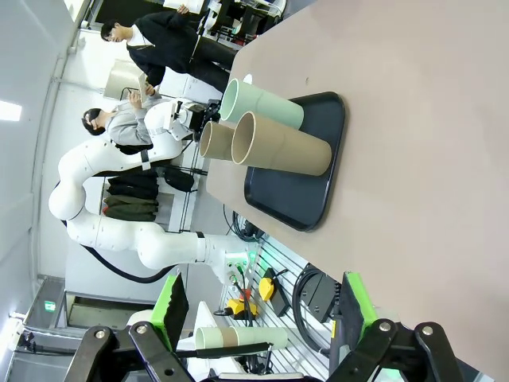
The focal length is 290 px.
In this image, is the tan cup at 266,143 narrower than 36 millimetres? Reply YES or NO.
NO
